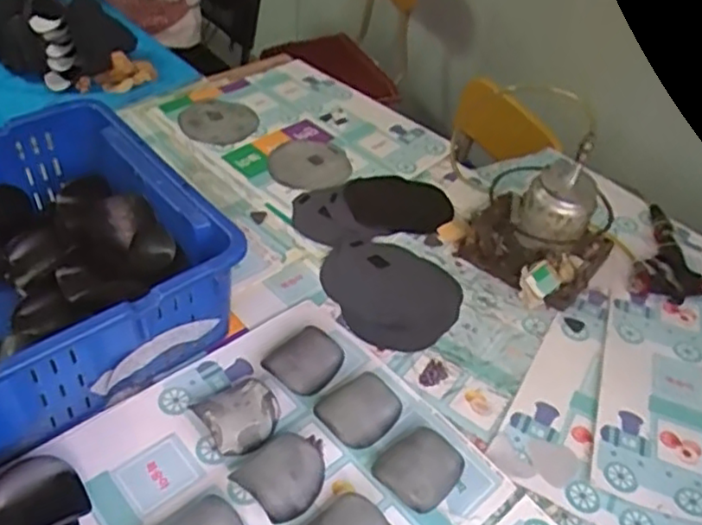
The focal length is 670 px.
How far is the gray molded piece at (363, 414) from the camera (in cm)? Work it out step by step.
Opposite edges: (334, 434), (386, 384)
True span ≈ 8.9 cm
Apparent span = √((386 − 334)² + (434 − 384)²) = 72 px
Depth = focal length × true span / apparent span = 670 × 8.9 / 72 = 82.8 cm
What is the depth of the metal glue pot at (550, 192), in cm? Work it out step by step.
Opposite edges: (511, 222), (594, 144)
True span ≈ 17.3 cm
Apparent span = √((594 − 511)² + (222 − 144)²) = 114 px
Depth = focal length × true span / apparent span = 670 × 17.3 / 114 = 101.7 cm
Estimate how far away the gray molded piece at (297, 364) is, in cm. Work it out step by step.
Opposite edges: (327, 335), (284, 385)
True span ≈ 8.6 cm
Apparent span = √((327 − 284)² + (385 − 335)²) = 66 px
Depth = focal length × true span / apparent span = 670 × 8.6 / 66 = 87.3 cm
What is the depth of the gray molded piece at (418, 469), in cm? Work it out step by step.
Opposite edges: (391, 444), (449, 493)
True span ≈ 8.8 cm
Apparent span = √((449 − 391)² + (493 − 444)²) = 76 px
Depth = focal length × true span / apparent span = 670 × 8.8 / 76 = 77.6 cm
